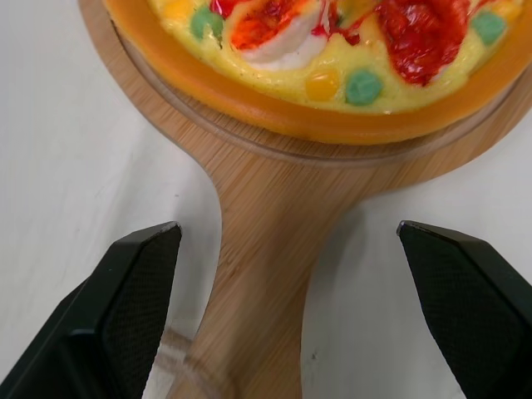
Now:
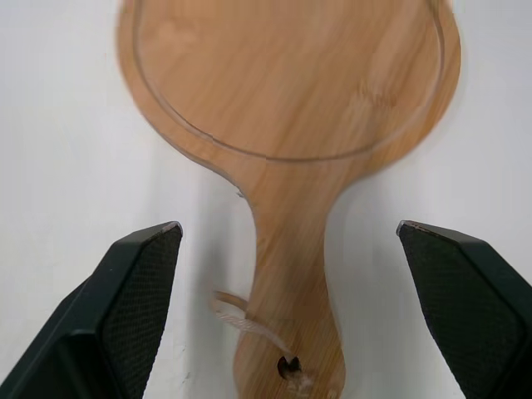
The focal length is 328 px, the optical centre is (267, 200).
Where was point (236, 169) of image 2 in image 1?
moved
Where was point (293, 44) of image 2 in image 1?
out of view
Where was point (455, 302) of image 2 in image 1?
on the gripper
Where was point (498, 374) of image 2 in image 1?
on the gripper
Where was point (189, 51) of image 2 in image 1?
out of view
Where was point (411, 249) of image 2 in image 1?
on the gripper
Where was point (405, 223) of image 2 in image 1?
on the gripper
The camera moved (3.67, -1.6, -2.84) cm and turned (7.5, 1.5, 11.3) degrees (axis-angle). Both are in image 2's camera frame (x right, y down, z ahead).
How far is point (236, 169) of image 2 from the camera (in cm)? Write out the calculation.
Match in image 1: it moved, so can't triangulate
Depth ≈ 13.4 cm
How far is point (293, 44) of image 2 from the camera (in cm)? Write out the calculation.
Match in image 1: out of view, so can't triangulate
Depth ≈ 16.1 cm
